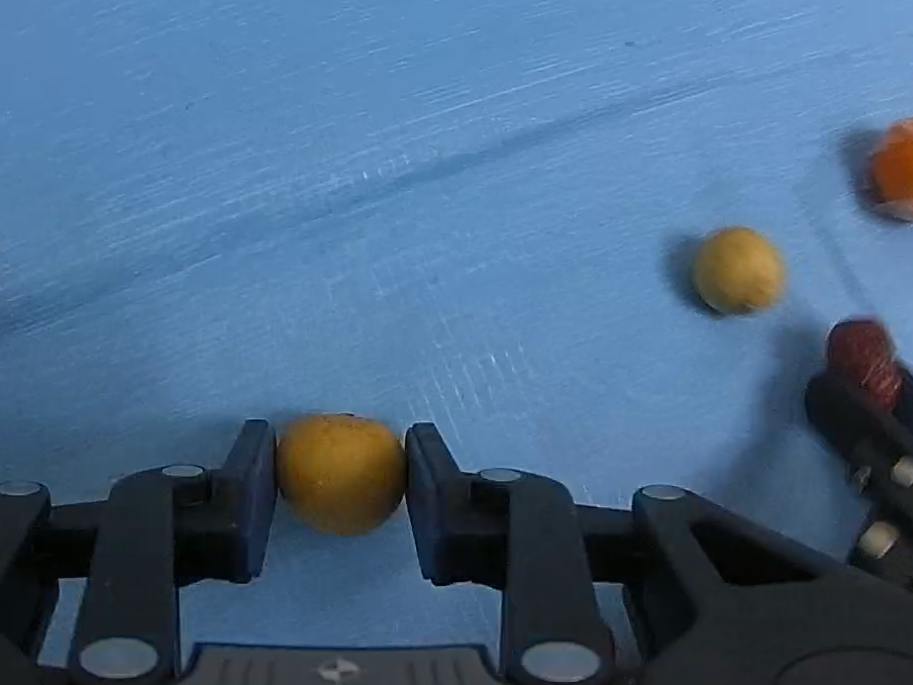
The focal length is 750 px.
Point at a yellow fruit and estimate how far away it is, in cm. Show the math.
Position in the image: (341, 465)
Edge pixels: (341, 414), (341, 534)
Size in pixels = 534 - 414 = 120 px
Physical size ≈ 2.4 cm
Distance from the camera = focal length × physical size / size in pixels = 750 × 2.4 / 120 = 15.0 cm
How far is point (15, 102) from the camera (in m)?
0.21
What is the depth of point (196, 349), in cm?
18.5
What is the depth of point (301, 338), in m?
0.19
